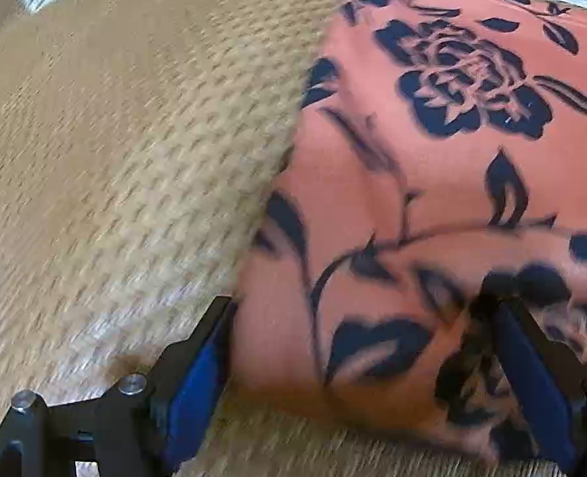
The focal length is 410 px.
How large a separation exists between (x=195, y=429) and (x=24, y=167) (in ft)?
0.810

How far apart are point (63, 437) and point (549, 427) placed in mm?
103

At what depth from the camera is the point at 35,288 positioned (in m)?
0.183

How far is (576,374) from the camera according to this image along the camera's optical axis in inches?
2.72

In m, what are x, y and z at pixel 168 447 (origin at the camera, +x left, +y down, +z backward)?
(0.026, 0.042, -0.071)

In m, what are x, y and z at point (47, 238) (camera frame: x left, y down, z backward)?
(0.137, 0.004, -0.196)

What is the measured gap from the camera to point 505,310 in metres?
0.100

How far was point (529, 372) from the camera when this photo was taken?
0.269 feet

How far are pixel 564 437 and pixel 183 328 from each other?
0.131 meters

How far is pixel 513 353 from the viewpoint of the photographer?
0.092m

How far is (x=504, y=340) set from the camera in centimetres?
9.9

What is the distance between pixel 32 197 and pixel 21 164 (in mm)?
48

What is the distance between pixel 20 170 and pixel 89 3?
0.742 feet

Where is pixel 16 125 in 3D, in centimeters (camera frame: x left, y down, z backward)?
(23.6, -8.3, -27.4)

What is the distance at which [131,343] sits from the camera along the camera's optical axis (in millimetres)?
152

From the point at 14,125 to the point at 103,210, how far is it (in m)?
0.184

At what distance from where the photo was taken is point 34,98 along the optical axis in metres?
0.282

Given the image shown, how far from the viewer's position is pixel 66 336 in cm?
16.1
